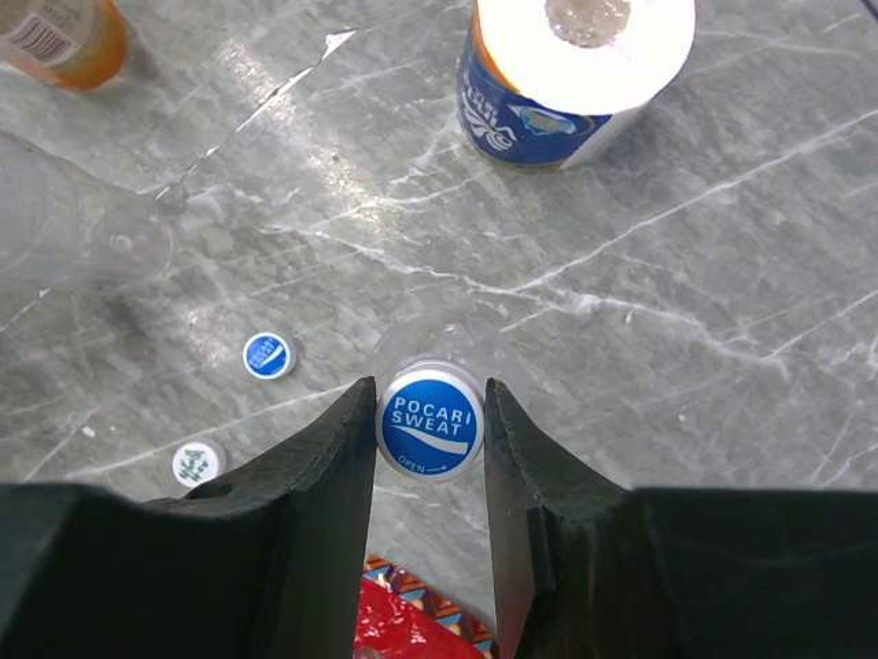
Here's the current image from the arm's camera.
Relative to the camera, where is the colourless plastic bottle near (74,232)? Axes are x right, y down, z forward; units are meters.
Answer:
[-0.171, -0.043, 0.244]
